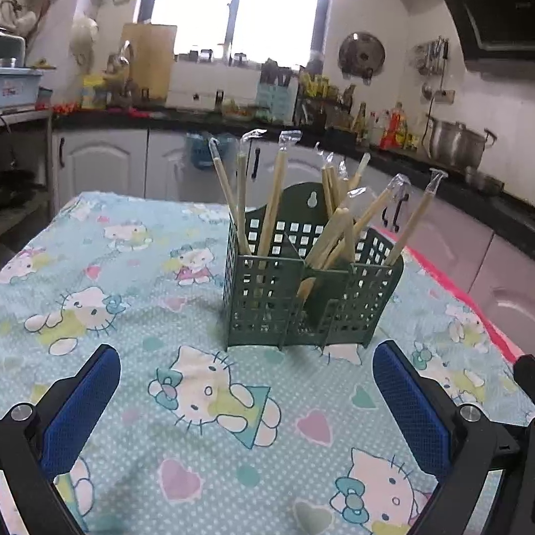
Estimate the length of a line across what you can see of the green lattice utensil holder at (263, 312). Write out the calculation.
True size: about 17.6 cm
Edge pixels: (312, 345), (315, 183)
Apparent size = sqrt((315 - 312)^2 + (345 - 183)^2) = 162 px
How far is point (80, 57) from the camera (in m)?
1.209
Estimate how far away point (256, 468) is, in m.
0.193
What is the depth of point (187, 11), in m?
1.366
